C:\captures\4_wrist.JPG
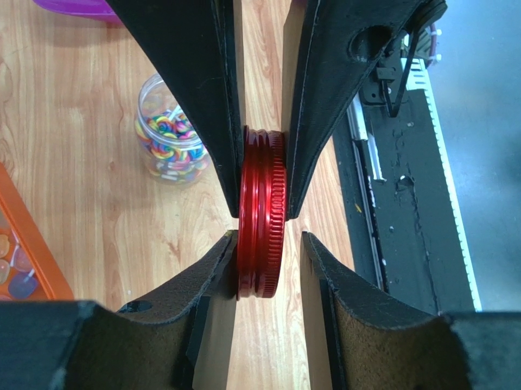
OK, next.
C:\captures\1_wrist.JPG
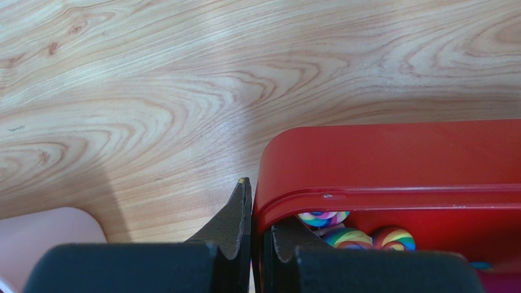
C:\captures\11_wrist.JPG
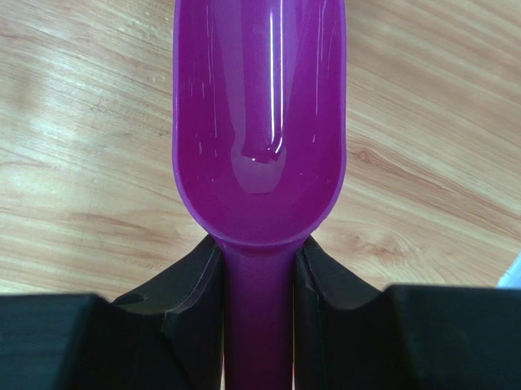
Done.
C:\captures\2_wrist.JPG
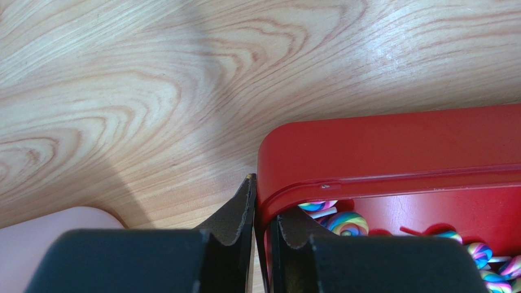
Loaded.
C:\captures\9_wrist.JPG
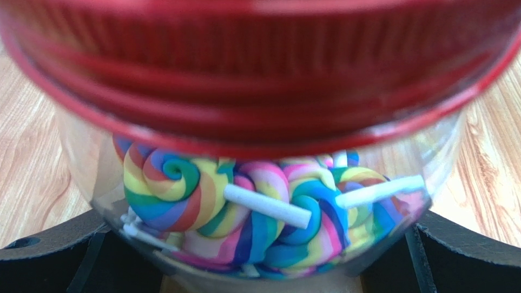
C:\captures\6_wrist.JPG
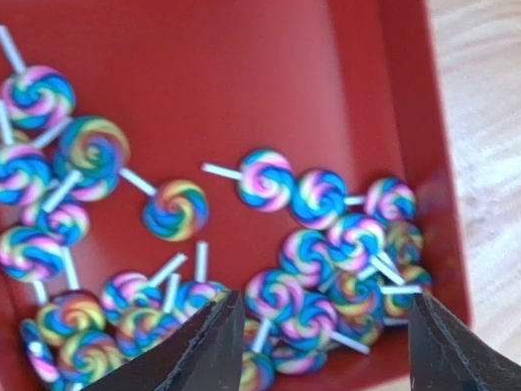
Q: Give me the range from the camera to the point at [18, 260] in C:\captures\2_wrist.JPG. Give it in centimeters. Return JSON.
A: {"result_cm": 13.4}
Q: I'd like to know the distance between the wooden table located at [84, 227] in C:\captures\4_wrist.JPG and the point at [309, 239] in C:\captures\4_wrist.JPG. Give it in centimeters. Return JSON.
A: {"result_cm": 30.0}
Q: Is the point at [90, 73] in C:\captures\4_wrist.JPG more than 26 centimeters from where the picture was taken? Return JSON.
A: {"result": true}
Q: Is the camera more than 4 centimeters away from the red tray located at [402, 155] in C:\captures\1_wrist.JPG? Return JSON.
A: {"result": true}
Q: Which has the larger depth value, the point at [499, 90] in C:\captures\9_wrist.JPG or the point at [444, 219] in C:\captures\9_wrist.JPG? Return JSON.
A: {"result": "point at [499, 90] in C:\\captures\\9_wrist.JPG"}
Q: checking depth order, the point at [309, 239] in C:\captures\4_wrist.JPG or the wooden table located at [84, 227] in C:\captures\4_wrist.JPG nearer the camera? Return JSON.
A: {"result": "point at [309, 239] in C:\\captures\\4_wrist.JPG"}
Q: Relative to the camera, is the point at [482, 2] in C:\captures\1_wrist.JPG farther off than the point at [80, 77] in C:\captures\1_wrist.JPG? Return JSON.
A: {"result": false}
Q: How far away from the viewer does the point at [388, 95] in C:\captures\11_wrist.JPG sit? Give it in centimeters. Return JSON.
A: {"result_cm": 20.2}
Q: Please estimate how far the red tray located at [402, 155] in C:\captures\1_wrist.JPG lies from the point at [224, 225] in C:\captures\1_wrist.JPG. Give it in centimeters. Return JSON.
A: {"result_cm": 6.6}
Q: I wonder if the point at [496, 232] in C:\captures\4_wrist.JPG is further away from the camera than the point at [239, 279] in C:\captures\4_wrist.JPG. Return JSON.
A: {"result": true}
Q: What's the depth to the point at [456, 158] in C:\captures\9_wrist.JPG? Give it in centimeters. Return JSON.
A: {"result_cm": 16.0}
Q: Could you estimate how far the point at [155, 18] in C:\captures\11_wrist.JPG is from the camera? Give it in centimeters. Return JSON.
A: {"result_cm": 17.4}
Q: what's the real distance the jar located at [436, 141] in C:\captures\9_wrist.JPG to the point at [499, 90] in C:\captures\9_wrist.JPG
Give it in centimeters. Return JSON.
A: {"result_cm": 5.8}
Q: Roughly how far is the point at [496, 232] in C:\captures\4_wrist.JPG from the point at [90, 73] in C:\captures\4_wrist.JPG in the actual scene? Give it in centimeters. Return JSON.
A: {"result_cm": 54.9}
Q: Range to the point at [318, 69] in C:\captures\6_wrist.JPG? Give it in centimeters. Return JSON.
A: {"result_cm": 29.5}
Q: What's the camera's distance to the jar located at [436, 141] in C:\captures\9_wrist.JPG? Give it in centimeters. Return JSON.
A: {"result_cm": 16.2}
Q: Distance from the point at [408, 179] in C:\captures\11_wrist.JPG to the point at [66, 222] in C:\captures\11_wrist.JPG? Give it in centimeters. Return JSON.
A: {"result_cm": 21.2}
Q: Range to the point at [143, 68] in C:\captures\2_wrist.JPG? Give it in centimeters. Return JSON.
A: {"result_cm": 13.7}
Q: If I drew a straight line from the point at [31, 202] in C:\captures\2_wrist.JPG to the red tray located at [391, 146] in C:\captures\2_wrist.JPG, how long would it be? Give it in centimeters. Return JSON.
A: {"result_cm": 22.7}
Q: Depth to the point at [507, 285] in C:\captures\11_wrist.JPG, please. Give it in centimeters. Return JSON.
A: {"result_cm": 26.5}
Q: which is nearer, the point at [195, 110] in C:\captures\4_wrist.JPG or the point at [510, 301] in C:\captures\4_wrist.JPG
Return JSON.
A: {"result": "point at [195, 110] in C:\\captures\\4_wrist.JPG"}
